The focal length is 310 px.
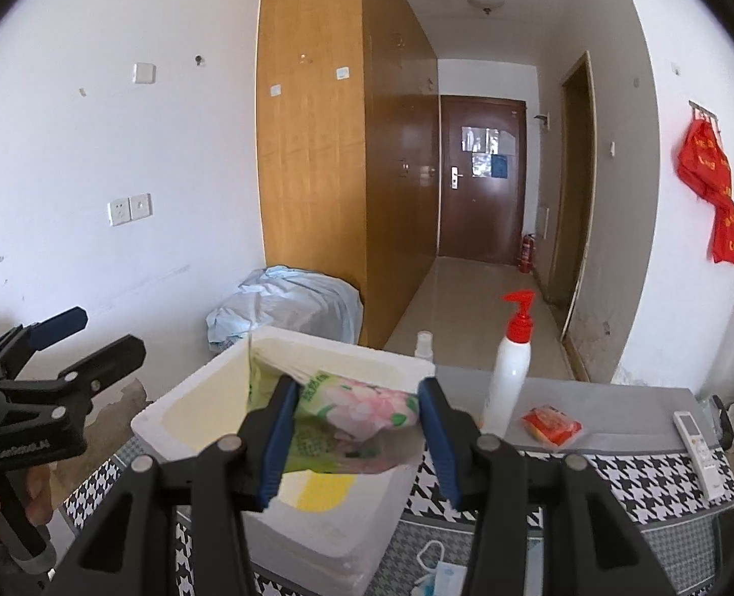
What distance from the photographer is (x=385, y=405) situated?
104 millimetres

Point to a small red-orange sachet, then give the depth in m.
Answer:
[553,425], 0.326 m

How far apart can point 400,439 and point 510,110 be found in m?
3.884

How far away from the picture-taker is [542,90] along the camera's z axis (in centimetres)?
241.1

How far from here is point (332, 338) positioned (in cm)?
131.2

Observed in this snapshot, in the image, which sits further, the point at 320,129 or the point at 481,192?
the point at 481,192

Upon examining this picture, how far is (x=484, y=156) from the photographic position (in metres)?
3.163

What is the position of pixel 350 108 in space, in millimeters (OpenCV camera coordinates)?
(-65, -823, 1168)

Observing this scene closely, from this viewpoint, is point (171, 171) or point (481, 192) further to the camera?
point (481, 192)

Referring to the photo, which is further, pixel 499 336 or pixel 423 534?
pixel 499 336

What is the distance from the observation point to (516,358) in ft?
0.945

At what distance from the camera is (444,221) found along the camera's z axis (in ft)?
11.892

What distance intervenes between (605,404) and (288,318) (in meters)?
1.069

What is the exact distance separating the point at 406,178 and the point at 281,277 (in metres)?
1.083

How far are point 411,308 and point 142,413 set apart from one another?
2318mm

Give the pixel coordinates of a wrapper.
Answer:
(434,575)

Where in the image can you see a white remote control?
(697, 438)

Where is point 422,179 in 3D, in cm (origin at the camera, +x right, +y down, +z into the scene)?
(47.6, -100.5, 247.7)

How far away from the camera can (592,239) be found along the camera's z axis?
1.509m

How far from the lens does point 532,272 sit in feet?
10.480
